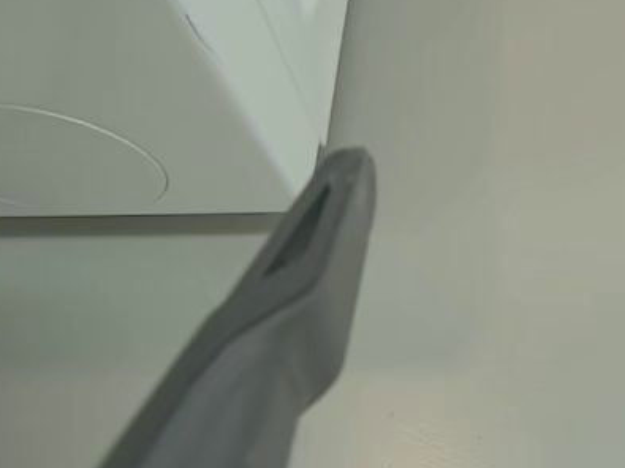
I wonder if point (228, 465) is further away from the camera than point (21, 165).
Answer: nope
From the camera's viewpoint, is point (27, 193) closer in than point (567, 421)?
Answer: nope
distance from camera to point (54, 410)? Round it.
Answer: 39 cm
More than 70 cm between the camera and point (458, 256)?
Answer: nope
Is the gap between the camera and point (581, 410) smaller than 50 cm?
Answer: yep
What's the spatial distance between point (581, 410) and point (458, 256)? Round it.
Answer: 9 cm
